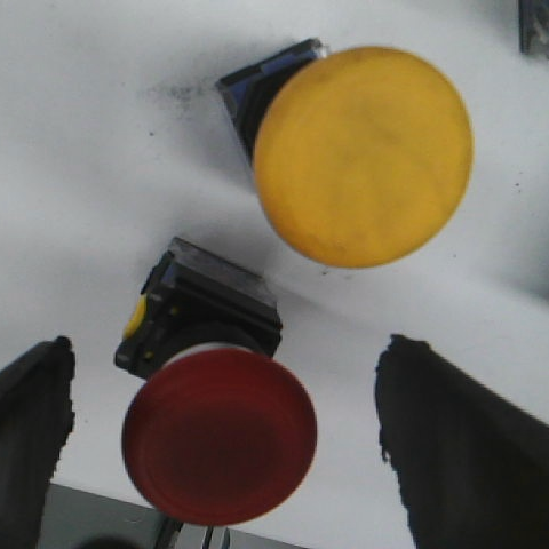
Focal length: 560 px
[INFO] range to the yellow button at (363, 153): 3.7 in
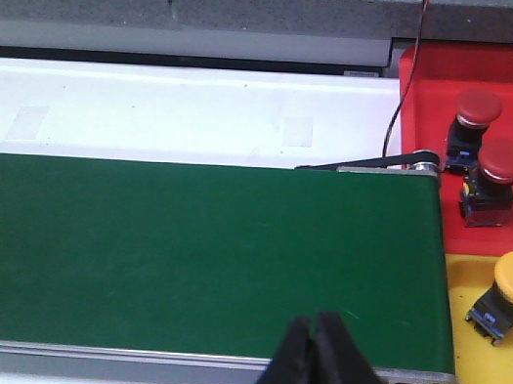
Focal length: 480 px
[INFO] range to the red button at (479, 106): 15.5 in
